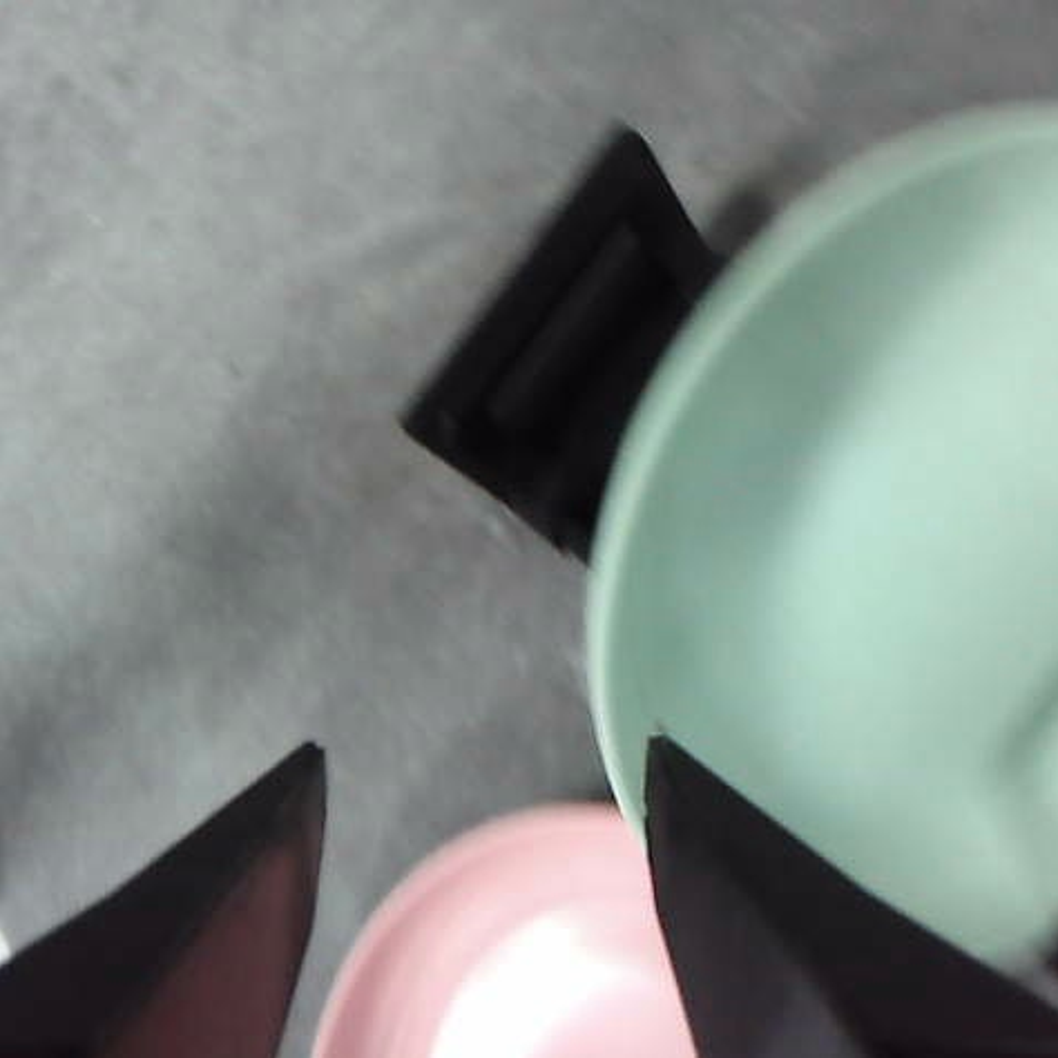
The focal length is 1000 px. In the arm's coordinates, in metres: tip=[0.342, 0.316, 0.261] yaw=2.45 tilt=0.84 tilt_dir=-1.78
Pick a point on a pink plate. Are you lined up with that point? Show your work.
Pink plate: pixel (510, 958)
Going straight down, the gripper lands at: (811, 852)
Error right in the image ~ -0.099 m
Error up in the image ~ -0.034 m
Image right, in the arm's axes = (cos(yaw), sin(yaw)) = (cos(2.45), sin(2.45)) = (-0.770, 0.638)
Image up, in the arm's axes = (-sin(yaw), cos(yaw)) = (-0.638, -0.770)
Move = error right * image right + error up * image up = -0.099 * (-0.770, 0.638) + (-0.034) * (-0.638, -0.770) = (0.098, -0.037) m
Target = tip + move = (0.342, 0.316) + (0.098, -0.037) = (0.440, 0.279) m
Length of the move = sqrt(0.098**2 + (-0.037)**2) = 0.105 m
Lined up (within 0.02 m)? 0.105 >= 0.02, so no
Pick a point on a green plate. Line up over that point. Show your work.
Green plate: pixel (887, 536)
Going straight down, the gripper lands at: (811, 852)
Error right in the image ~ 0.040 m
Error up in the image ~ 0.069 m
Image right, in the arm's axes = (cos(yaw), sin(yaw)) = (cos(2.45), sin(2.45)) = (-0.770, 0.638)
Image up, in the arm's axes = (-sin(yaw), cos(yaw)) = (-0.638, -0.770)
Move = error right * image right + error up * image up = 0.040 * (-0.770, 0.638) + 0.069 * (-0.638, -0.770) = (-0.075, -0.028) m
Target = tip + move = (0.342, 0.316) + (-0.075, -0.028) = (0.267, 0.288) m
Length of the move = sqrt((-0.075)**2 + (-0.028)**2) = 0.080 m
Lined up before the move (within 0.02 m)? 0.080 >= 0.02, so no
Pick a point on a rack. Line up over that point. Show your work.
Rack: pixel (561, 369)
Going straight down, the gripper lands at: (811, 852)
Error right in the image ~ -0.053 m
Error up in the image ~ 0.148 m
Image right, in the arm's axes = (cos(yaw), sin(yaw)) = (cos(2.45), sin(2.45)) = (-0.770, 0.638)
Image up, in the arm's axes = (-sin(yaw), cos(yaw)) = (-0.638, -0.770)
Move = error right * image right + error up * image up = -0.053 * (-0.770, 0.638) + 0.148 * (-0.638, -0.770) = (-0.054, -0.148) m
Target = tip + move = (0.342, 0.316) + (-0.054, -0.148) = (0.288, 0.168) m
Length of the move = sqrt((-0.054)**2 + (-0.148)**2) = 0.158 m
Lined up before the move (within 0.02 m)? 0.158 >= 0.02, so no
